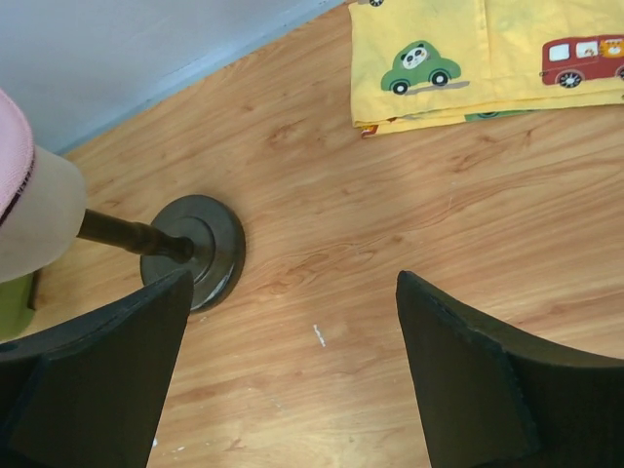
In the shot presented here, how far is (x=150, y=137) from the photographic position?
0.586m

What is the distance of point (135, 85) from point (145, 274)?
1.015 feet

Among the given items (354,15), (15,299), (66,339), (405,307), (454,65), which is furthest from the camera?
(15,299)

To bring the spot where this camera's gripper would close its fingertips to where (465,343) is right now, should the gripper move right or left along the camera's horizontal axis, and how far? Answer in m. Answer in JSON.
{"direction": "right", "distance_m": 0.042}

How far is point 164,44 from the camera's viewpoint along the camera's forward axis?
21.22 inches

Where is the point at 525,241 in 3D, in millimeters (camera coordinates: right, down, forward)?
(210, 10, 367)

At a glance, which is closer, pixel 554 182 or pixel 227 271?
pixel 554 182

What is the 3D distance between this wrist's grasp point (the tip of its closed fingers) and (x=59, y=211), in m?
0.187

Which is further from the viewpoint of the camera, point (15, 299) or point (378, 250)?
point (15, 299)

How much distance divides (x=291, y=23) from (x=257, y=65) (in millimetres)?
78

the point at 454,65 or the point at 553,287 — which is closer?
the point at 553,287

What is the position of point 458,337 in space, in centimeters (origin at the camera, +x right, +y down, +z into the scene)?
(3.6, 2.6, 9.1)

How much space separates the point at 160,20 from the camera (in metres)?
0.504

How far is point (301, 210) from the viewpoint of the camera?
46.3 cm

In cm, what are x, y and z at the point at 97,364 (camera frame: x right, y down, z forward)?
(-4.8, 3.0, 8.4)

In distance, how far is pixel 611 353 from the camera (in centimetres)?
32.3

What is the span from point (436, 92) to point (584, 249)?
0.220 meters

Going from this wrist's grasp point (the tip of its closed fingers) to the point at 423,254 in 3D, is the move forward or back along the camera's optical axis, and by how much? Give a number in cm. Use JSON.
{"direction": "forward", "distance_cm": 25.0}

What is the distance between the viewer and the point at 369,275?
415 mm

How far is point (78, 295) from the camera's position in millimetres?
567

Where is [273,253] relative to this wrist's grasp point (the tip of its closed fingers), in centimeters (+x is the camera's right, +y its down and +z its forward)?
(-3.7, 0.7, 31.5)

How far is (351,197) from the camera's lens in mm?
443

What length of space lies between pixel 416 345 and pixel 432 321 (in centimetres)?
1.9

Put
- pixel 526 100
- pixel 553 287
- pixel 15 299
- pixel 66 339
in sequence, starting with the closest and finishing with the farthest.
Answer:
pixel 66 339 < pixel 553 287 < pixel 526 100 < pixel 15 299

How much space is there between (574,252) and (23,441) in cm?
41.1

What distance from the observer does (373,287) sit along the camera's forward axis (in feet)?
1.345

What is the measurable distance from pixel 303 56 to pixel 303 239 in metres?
0.256
